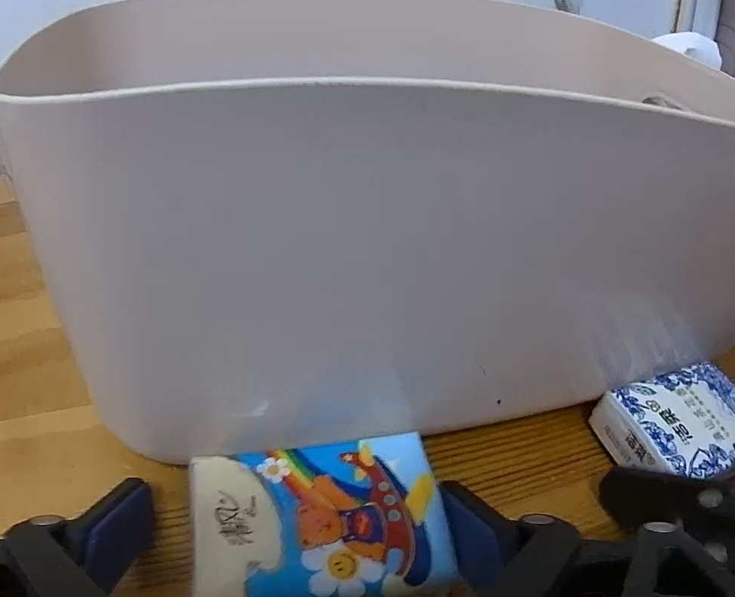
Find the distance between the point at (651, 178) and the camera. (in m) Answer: That's 0.116 meters.
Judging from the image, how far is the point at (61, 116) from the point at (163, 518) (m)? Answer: Straight line: 0.118 meters.
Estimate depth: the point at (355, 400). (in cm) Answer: Roughly 14.3 centimeters.
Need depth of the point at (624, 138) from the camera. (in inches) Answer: About 4.2 inches.
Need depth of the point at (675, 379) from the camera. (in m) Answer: Approximately 0.187 meters.
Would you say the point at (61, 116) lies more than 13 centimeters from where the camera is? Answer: no
